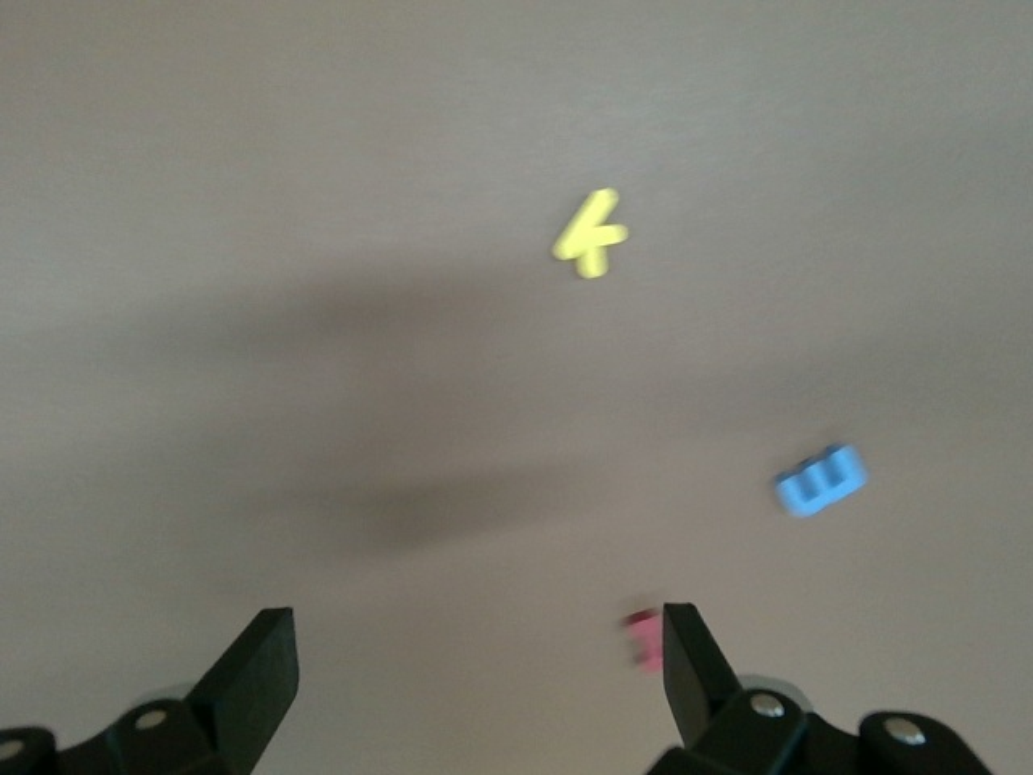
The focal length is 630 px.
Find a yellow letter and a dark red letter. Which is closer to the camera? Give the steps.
Yellow letter: pixel (588, 238), depth ~ 26.5 cm
Dark red letter: pixel (648, 638), depth ~ 31.8 cm
Depths: 26.5 < 31.8
Closer to the camera: yellow letter
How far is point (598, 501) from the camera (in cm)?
30.3
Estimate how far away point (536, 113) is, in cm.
25.9
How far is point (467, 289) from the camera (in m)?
0.28
